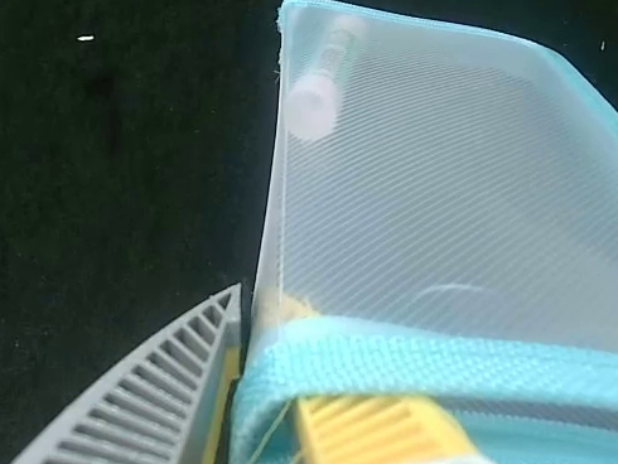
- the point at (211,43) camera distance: 273 millimeters
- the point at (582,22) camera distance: 277 millimeters
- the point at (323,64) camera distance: 262 millimeters
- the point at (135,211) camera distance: 265 millimeters
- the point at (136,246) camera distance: 264 millimeters
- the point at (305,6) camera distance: 274 millimeters
